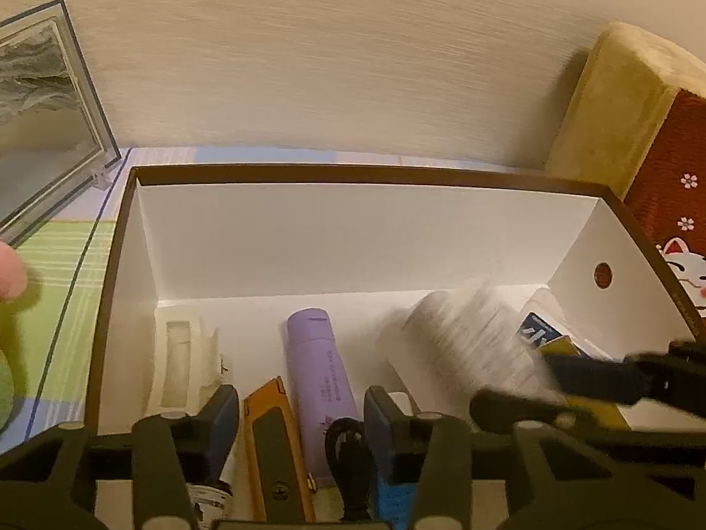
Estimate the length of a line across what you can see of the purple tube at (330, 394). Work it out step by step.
Real span ≈ 3.5 cm
Edge pixels: (295, 401), (351, 391)
Span in the image = √((351 − 295)² + (401 − 391)²) = 57 px
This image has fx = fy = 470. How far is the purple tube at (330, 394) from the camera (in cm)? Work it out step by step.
Depth = focal length × real span ÷ span in the image = 470 × 3.5 ÷ 57 = 28.9 cm
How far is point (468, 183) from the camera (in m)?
0.284
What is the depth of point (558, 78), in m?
0.435
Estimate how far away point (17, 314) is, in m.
0.303
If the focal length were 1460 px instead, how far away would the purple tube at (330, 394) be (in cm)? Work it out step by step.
Depth = focal length × real span ÷ span in the image = 1460 × 3.5 ÷ 57 = 89.6 cm
